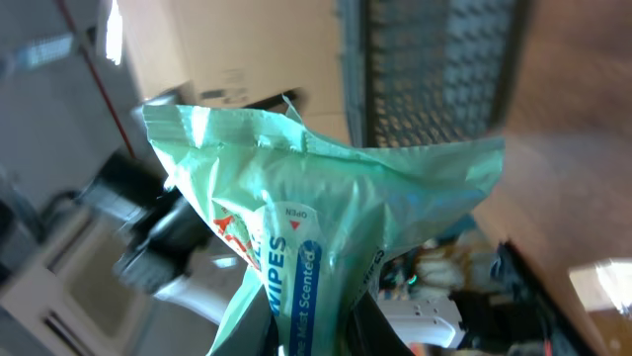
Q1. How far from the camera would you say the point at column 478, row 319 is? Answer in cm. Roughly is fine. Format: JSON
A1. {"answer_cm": 49}

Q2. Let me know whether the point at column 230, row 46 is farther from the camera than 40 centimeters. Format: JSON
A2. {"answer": true}

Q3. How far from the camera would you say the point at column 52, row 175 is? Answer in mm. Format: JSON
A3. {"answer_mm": 2411}

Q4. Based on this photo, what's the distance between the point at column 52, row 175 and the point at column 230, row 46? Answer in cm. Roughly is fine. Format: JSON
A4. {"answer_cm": 240}

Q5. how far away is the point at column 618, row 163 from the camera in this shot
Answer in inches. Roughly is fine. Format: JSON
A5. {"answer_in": 14}

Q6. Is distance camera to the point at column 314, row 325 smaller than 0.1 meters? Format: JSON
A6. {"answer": true}

